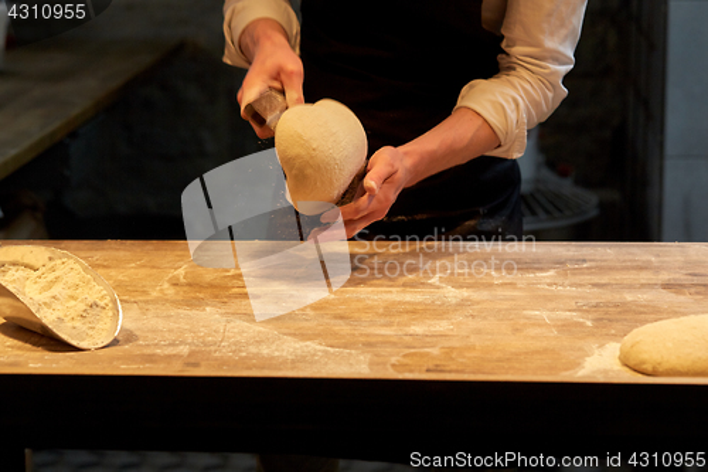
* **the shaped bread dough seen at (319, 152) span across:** 0.14 m
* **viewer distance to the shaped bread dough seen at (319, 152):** 1.34 m
